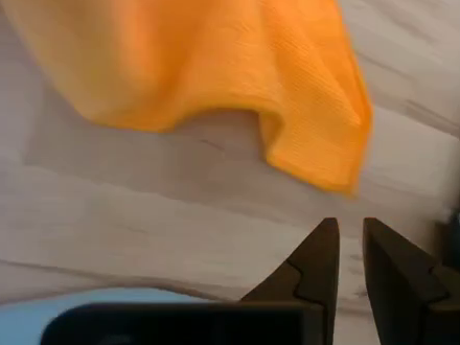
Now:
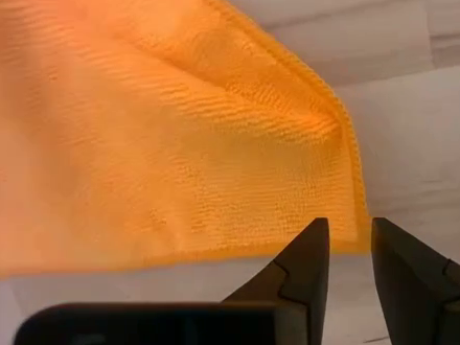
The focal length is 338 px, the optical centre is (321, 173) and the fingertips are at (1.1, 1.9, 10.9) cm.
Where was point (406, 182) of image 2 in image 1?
[367, 164]
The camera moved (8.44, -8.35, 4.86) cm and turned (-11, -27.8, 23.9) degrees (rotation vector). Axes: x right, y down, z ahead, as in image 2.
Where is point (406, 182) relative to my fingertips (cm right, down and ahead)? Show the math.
Match in image 1: (367, 164)
Lens distortion: small
Without the rotation = (367, 164) rotated by (11, 27.8, -23.9) degrees = (536, 27)
Disparity in y = 27 - 182 = -155 px
Pixels from centre = 27 - 173 = -146 px
Depth = (focal length * move down - pixels from centre * move ahead) / disparity = (338 * (-8.35) - (-146) * 4.86) / (-155) = (-2822.3 - (-709.56)) / (-155) = -2112.74 / (-155) = 13.6 cm
Right of the camera = (x - centre x) * depth / focal length = (406 - 321) * 13.6 / 338 = 3.4 cm
Down from the camera = (y - centre y) * depth / focal length = (182 - 173) * 13.6 / 338 = 0.4 cm
Offset = (right, down, depth) - fingertips = (3.4, 0.4, 13.6) - (1.1, 1.9, 10.9) = (2.3, -1.5, 2.7) cm
Between the fingers? no
